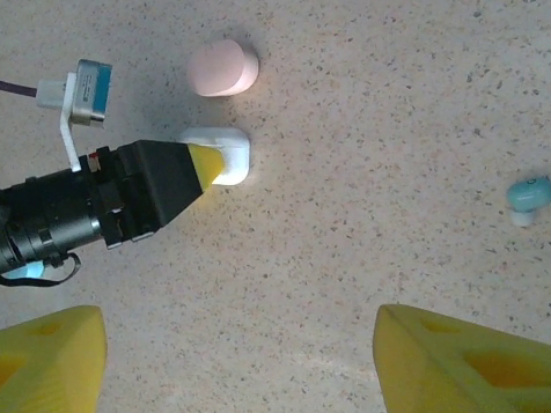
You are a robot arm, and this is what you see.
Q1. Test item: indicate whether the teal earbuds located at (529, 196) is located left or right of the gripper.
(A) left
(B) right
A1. B

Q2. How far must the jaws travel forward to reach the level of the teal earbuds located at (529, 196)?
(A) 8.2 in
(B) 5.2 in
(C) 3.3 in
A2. B

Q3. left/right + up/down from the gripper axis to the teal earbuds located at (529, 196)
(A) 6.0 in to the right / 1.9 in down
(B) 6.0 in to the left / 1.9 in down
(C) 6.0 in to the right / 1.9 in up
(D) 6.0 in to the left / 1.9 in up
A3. A

